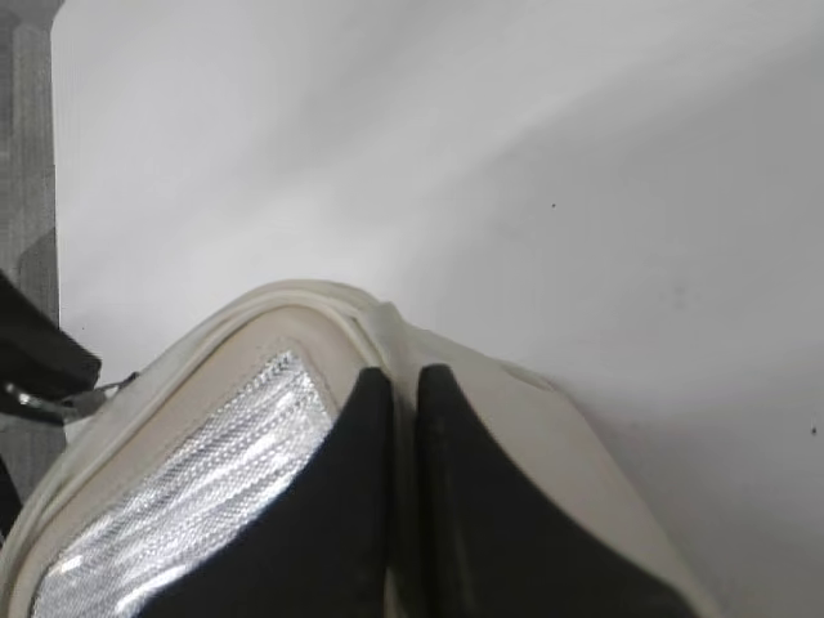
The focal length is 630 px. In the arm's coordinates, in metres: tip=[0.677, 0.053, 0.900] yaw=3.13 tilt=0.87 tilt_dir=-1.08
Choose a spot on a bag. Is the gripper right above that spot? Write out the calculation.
Bag: at (318, 457)
Where the gripper would land: (564, 444)
Gap right in the image ~ 0.006 m (measured in the arm's xy plane; from this camera angle, the point appears left of the landing spot)
Gap up in the image ~ -0.009 m
Image right, in the arm's axes = (cos(yaw), sin(yaw)) = (cos(3.13), sin(3.13)) = (-1.000, 0.012)
Image up, in the arm's axes = (-sin(yaw), cos(yaw)) = (-0.012, -1.000)
Move = gap right * image right + gap up * image up = 0.006 * (-1.000, 0.012) + (-0.009) * (-0.012, -1.000) = (-0.006, 0.009) m
Goal = tip + move = (0.677, 0.053) + (-0.006, 0.009) = (0.671, 0.062) m
Length of the move = sqrt((-0.006)**2 + 0.009**2) = 0.011 m
Lined up (within 0.02 m)? 0.011 < 0.02, so yes
